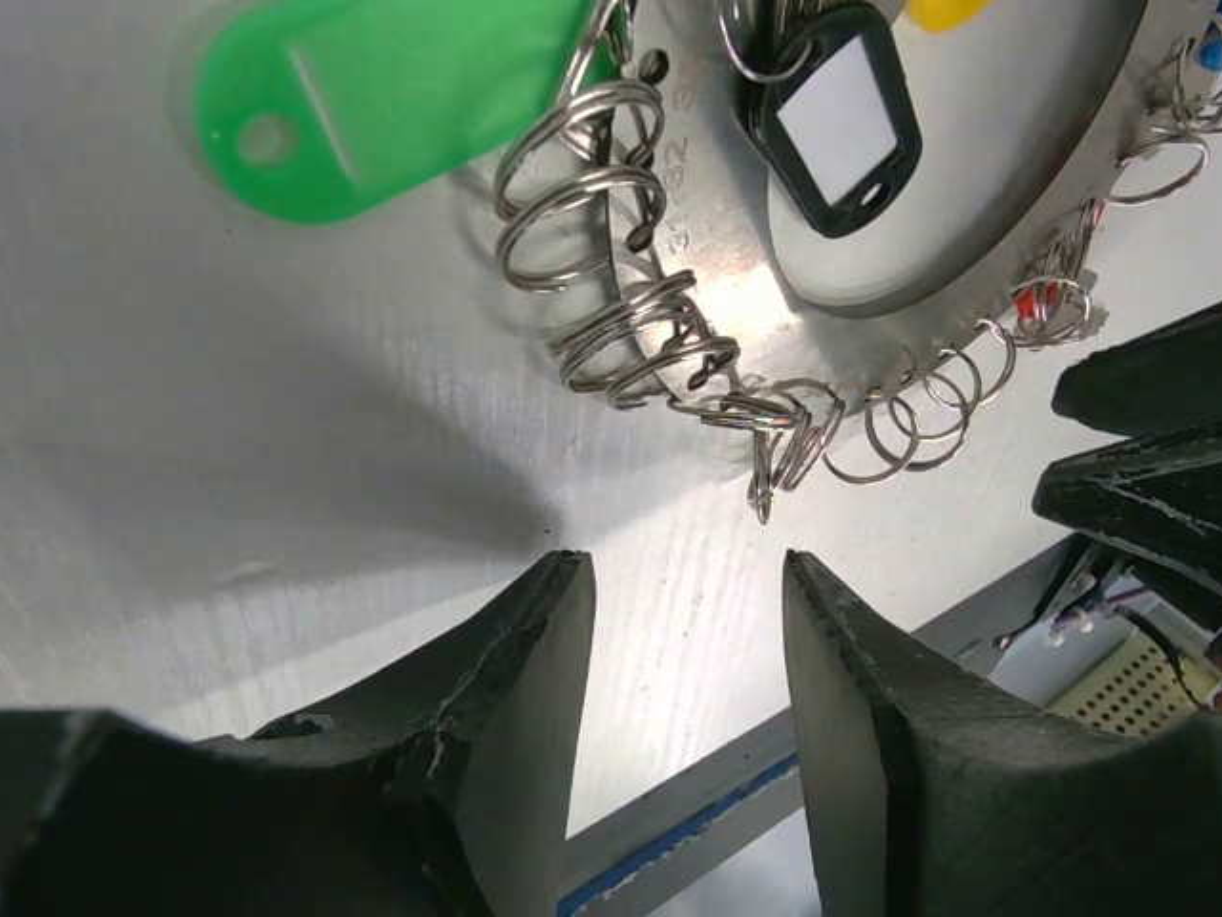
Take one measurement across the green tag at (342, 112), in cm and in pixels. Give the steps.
Real size ~ 3.7 cm
Endpoints: (193, 112), (543, 112)
Size in pixels = 543 - 193 = 350 px
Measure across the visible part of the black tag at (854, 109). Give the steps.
Real size ~ 2.4 cm
Endpoints: (772, 165), (904, 77)
Size in pixels = sqrt((904 - 772)**2 + (165 - 77)**2) = 159 px
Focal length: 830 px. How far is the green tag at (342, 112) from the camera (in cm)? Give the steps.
Depth = focal length * real size / size in pixels = 830 * 3.7 / 350 = 8.8 cm
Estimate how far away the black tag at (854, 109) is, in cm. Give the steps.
Depth = focal length * real size / size in pixels = 830 * 2.4 / 159 = 12.5 cm
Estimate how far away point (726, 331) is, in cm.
14.6
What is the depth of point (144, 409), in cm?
9.1
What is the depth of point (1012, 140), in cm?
16.6
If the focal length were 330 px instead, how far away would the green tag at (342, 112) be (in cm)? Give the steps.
Depth = focal length * real size / size in pixels = 330 * 3.7 / 350 = 3.5 cm
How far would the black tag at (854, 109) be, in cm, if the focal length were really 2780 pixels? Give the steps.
Depth = focal length * real size / size in pixels = 2780 * 2.4 / 159 = 42.0 cm
